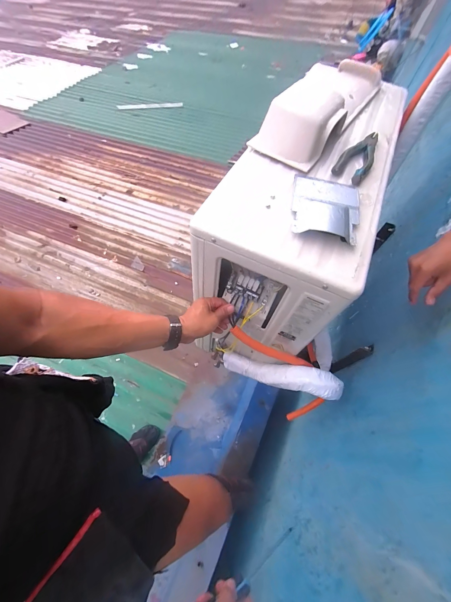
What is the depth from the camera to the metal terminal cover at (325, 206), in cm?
43.3
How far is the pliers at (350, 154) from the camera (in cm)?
52.5
